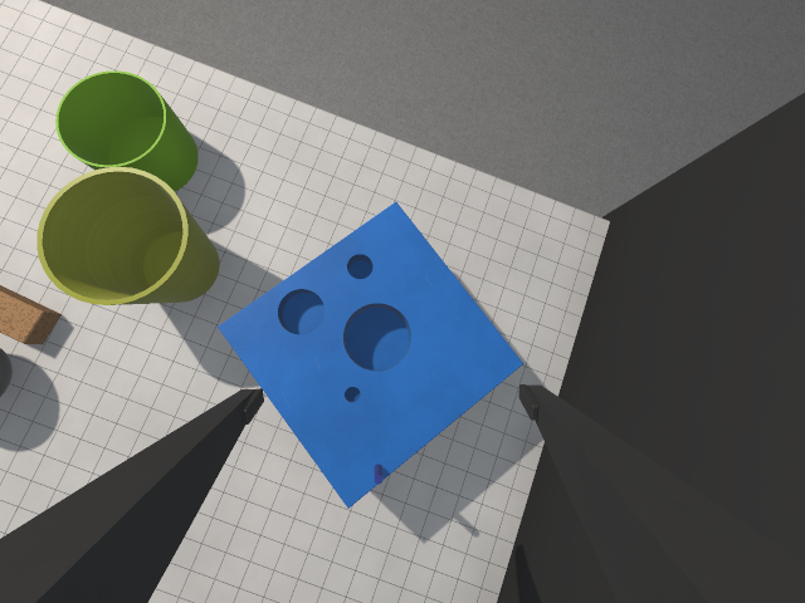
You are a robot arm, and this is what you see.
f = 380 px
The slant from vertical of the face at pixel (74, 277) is 10°.
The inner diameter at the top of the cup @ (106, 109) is 2.7 in.
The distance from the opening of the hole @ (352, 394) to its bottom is 0.3 in.
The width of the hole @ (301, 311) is 1.2 in.
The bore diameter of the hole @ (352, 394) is 0.4 in.
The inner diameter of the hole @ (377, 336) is 1.7 in.
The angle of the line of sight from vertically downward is 9°.
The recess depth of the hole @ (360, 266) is 0.6 in.
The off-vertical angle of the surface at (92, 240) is 10°.
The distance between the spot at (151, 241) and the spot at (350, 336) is 7.0 in.
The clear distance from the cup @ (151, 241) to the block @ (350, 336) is 1.5 in.
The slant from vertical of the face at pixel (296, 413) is 90°.
